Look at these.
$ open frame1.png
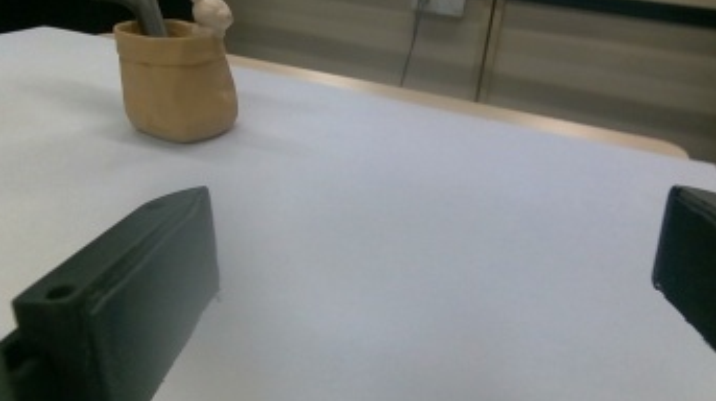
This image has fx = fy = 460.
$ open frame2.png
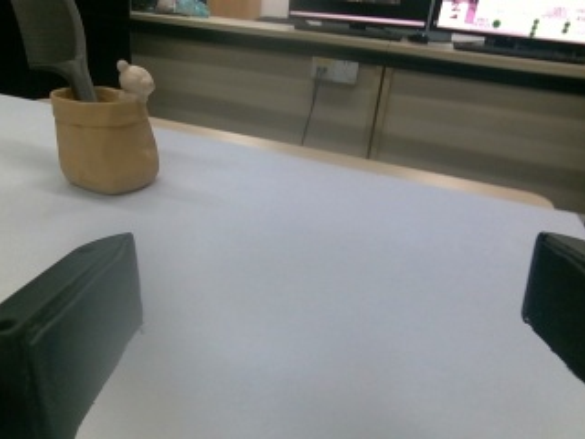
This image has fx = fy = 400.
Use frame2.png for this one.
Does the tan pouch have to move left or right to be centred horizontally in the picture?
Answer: right
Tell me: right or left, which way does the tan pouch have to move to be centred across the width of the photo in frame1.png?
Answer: right
